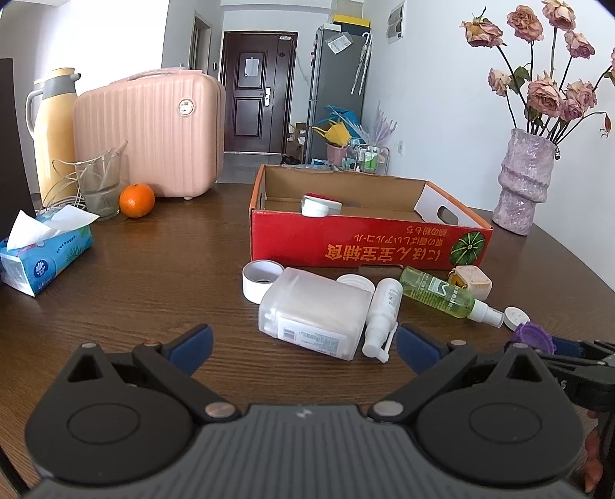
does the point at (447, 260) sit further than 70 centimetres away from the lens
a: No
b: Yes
a
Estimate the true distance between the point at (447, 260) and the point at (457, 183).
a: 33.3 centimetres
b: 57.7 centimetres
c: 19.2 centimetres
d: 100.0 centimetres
d
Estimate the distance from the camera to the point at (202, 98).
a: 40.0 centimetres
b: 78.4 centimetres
a
